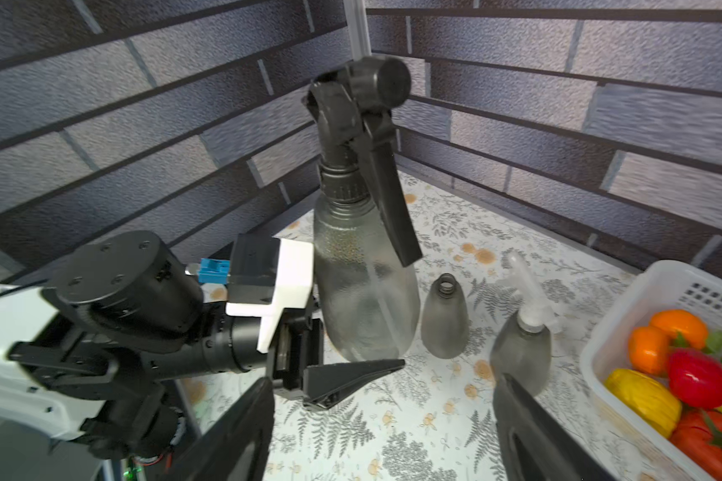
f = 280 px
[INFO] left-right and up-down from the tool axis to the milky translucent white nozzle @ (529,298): 0.173 m to the right, 0.130 m down.
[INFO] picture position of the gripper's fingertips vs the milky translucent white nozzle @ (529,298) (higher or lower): Lower.
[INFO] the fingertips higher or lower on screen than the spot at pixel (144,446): Higher.
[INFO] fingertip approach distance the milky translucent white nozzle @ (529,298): 0.206 m.
